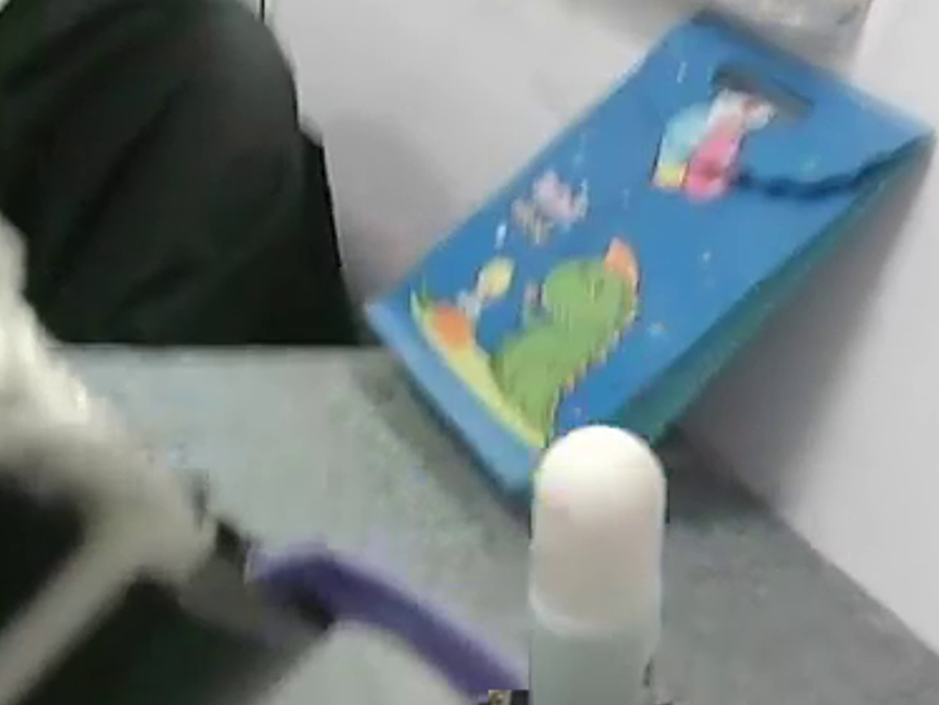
[INFO] object length the blue bag at (650, 255): 25.1 centimetres
[INFO] the blue bag at (650, 255) camera depth: 55.5 centimetres
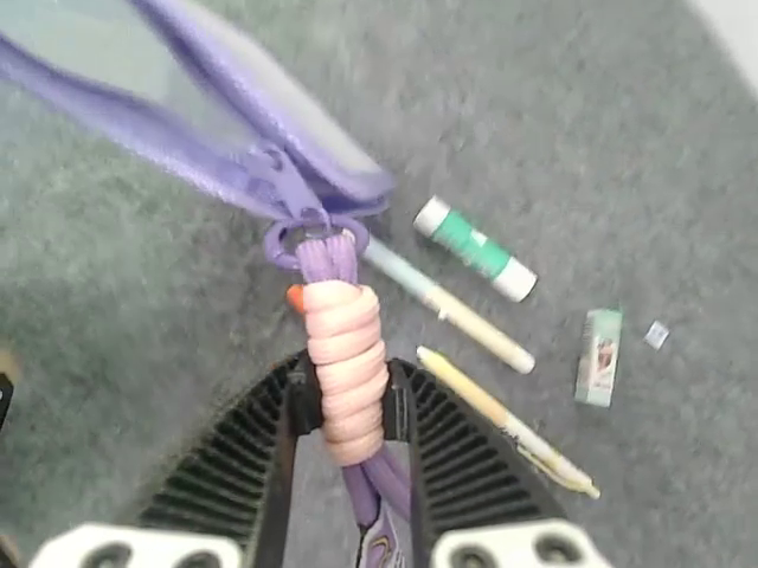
[INFO] the white pen at (444, 305) camera depth: 33.3 centimetres
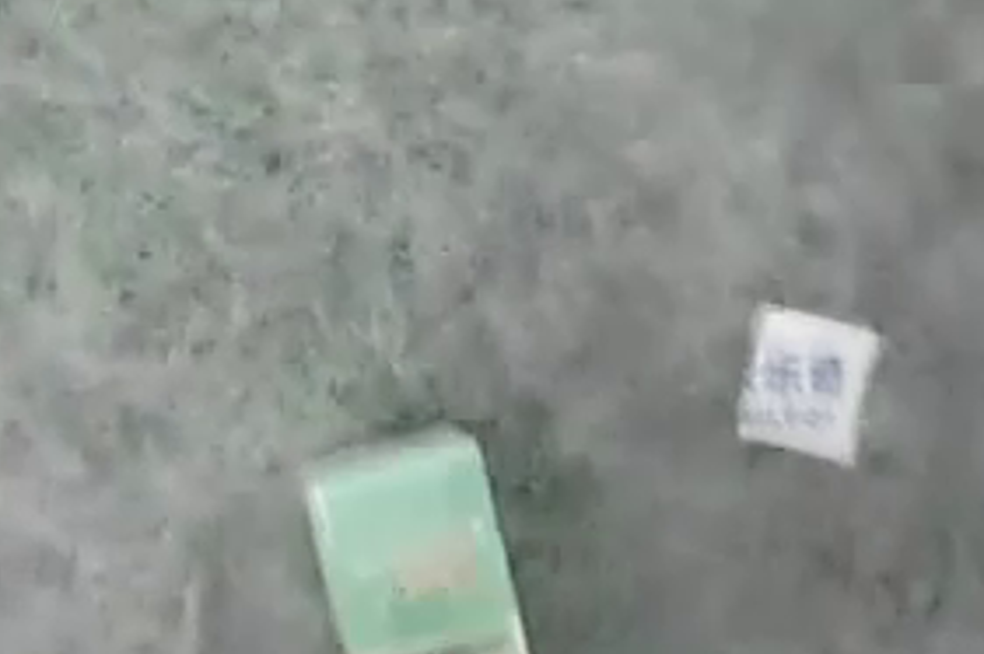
[INFO] the white paper scrap at (803, 382) camera depth: 16.6 centimetres
